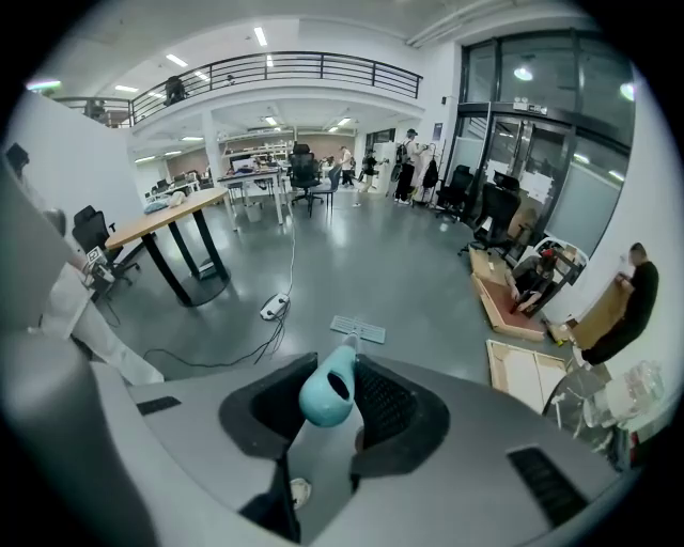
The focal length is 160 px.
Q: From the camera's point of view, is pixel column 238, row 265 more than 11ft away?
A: No.
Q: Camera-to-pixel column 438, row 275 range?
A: 5.1ft.
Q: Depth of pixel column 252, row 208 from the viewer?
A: 7.1ft.
